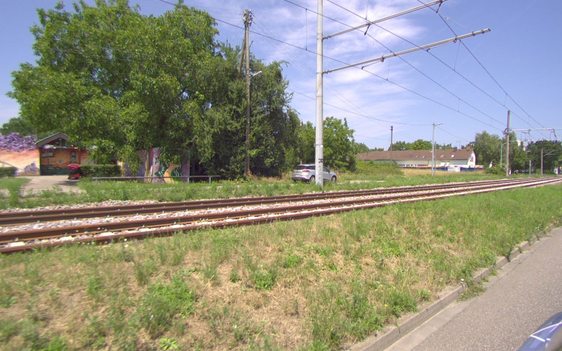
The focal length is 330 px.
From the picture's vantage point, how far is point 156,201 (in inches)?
410

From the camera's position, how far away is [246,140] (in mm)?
22426

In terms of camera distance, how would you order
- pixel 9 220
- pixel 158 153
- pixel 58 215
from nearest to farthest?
pixel 9 220
pixel 58 215
pixel 158 153

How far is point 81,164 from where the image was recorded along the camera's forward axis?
109 feet

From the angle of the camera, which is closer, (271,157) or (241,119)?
(241,119)

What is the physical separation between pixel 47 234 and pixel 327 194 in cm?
1141

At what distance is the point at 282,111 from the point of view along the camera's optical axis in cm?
2581

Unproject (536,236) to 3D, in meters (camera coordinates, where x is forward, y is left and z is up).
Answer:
(7.56, -5.75, -1.32)

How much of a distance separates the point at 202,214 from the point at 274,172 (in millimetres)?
17864

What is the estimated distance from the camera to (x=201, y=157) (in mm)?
22166

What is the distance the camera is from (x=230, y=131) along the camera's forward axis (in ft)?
77.1

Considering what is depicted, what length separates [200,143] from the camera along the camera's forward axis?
69.4 ft

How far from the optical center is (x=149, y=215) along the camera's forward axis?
7610mm

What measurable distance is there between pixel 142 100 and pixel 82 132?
427 cm

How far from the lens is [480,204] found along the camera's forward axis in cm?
963

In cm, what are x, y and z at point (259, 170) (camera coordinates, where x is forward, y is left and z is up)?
(2445, 163, 38)

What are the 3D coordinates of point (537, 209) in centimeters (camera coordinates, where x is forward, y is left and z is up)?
(1112, -852, -108)

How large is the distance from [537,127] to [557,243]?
55719 millimetres

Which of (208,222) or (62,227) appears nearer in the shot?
(62,227)

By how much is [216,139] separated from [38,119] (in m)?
11.1

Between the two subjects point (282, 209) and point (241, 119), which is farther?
point (241, 119)

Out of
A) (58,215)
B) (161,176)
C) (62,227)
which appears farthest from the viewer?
(161,176)

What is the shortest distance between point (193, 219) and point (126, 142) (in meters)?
18.3
